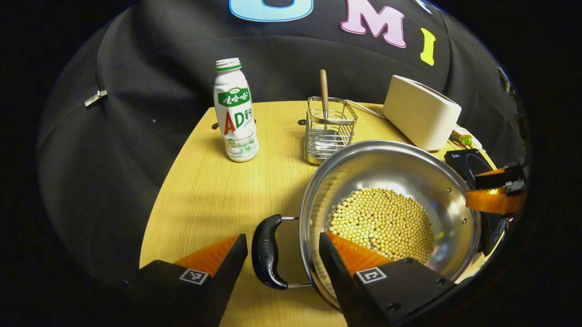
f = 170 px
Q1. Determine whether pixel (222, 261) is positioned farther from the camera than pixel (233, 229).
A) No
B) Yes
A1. A)

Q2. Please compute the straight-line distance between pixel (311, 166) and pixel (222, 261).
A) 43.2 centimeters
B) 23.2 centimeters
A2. B)

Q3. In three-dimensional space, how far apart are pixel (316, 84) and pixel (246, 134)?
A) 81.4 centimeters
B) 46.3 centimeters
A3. B)

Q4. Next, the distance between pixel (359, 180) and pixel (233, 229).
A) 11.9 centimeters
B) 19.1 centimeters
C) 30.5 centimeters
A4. B)

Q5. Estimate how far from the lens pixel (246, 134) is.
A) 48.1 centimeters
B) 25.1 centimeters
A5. B)

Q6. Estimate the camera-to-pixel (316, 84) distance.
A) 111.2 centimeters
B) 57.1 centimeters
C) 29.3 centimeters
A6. B)

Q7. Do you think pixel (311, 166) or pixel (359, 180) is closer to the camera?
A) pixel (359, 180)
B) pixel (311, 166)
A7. A)

